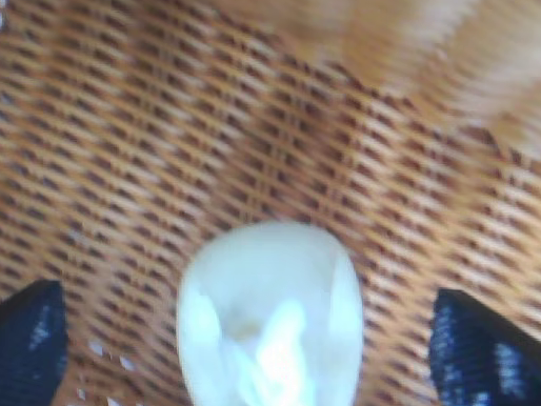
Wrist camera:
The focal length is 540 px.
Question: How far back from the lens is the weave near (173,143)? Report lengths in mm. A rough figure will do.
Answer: 162

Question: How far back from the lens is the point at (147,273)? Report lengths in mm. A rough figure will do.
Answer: 168

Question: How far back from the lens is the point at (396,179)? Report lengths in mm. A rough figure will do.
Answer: 158

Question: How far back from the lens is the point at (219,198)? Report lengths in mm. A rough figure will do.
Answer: 163

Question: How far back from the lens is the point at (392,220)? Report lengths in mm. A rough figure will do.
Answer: 159

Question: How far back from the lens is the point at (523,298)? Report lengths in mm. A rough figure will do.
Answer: 159

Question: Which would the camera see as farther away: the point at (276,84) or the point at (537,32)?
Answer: point at (276,84)

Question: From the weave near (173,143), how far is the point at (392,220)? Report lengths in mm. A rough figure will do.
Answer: 69

